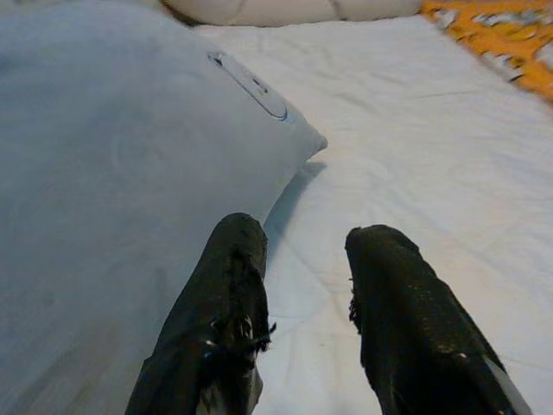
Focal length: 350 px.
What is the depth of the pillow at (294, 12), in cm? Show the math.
Physical span ≈ 67.6 cm
Edge pixels: (180, 12), (416, 12)
Apparent span = 416 − 180 = 236 px
Distance from the camera = focal length × physical span ÷ apparent span = 350 × 67.6 ÷ 236 = 100.3 cm
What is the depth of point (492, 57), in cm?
66.5
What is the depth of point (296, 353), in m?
0.237
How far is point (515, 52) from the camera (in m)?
0.660
